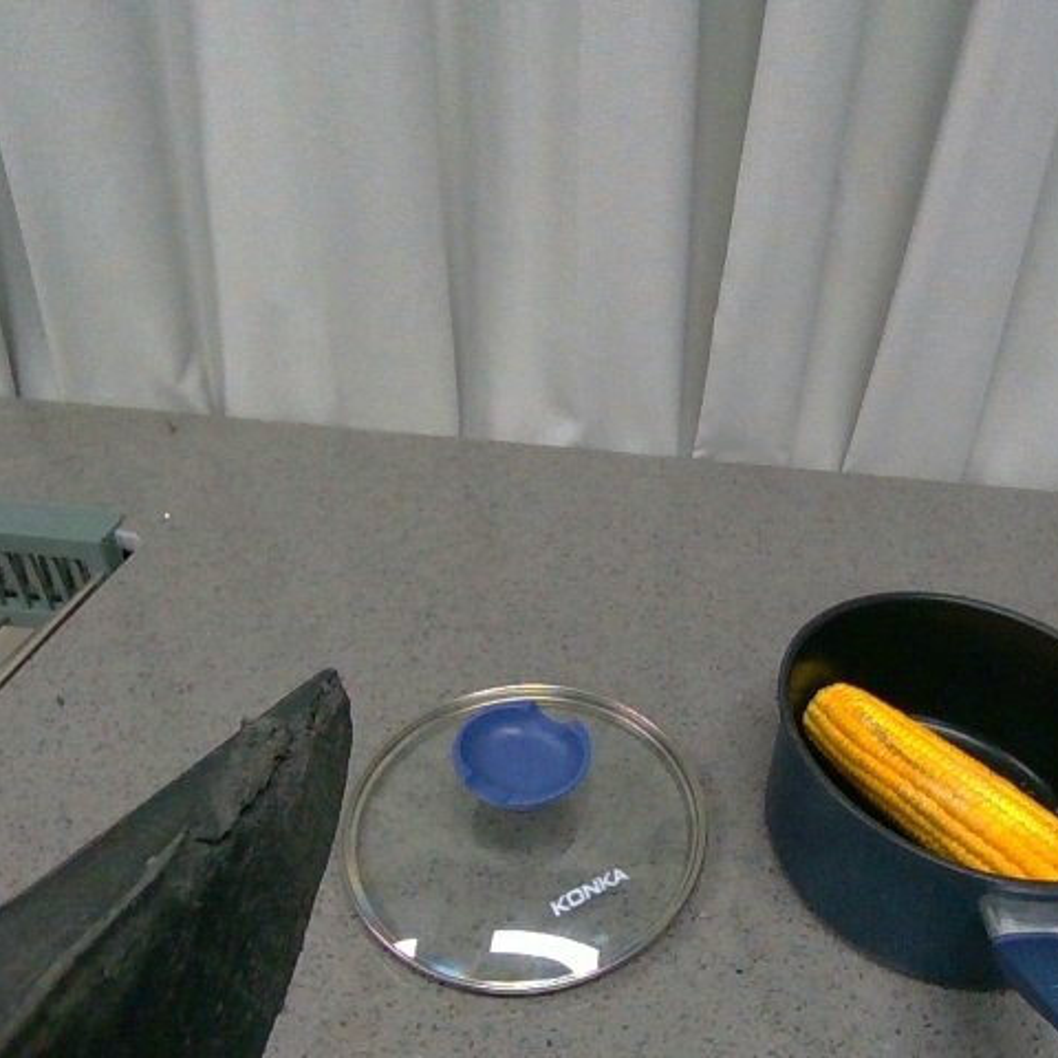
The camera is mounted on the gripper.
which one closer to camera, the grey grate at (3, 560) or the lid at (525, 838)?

lid

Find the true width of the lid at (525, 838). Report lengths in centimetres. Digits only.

17.0

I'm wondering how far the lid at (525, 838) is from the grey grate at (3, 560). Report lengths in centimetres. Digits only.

45.8

